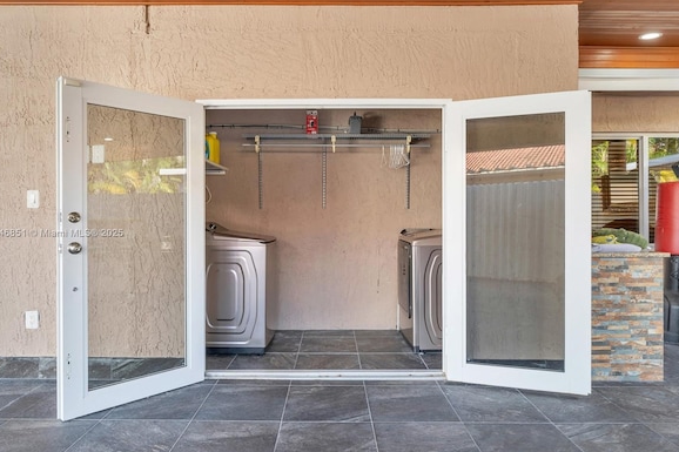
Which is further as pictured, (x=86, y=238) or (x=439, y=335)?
(x=439, y=335)

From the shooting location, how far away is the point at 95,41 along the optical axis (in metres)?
3.02

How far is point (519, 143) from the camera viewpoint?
2.77m

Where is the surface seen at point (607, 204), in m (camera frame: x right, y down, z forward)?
(2.98, -0.23, 4.55)

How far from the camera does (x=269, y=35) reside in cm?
297

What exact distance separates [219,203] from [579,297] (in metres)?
3.38

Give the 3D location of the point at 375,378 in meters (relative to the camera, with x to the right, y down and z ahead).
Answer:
(0.26, 1.10, 2.97)

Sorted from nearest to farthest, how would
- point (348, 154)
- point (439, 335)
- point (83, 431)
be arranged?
point (83, 431)
point (439, 335)
point (348, 154)

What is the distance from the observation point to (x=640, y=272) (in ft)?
9.42

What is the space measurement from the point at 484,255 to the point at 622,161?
113 inches

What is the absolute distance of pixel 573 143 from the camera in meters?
2.57

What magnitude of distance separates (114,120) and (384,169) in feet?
8.42

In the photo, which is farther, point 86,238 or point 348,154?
point 348,154

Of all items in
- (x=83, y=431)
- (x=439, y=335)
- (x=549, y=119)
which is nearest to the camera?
(x=83, y=431)

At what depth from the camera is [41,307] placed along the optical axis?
3.02m

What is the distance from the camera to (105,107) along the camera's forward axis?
2551 mm

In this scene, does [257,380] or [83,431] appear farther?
[257,380]

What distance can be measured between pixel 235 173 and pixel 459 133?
2467 millimetres

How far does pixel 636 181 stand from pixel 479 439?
3855 mm

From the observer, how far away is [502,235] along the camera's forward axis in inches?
111

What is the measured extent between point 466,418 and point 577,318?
0.95 metres

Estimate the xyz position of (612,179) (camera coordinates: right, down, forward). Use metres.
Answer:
(3.02, -0.52, 4.55)

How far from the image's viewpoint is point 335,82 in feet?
9.72
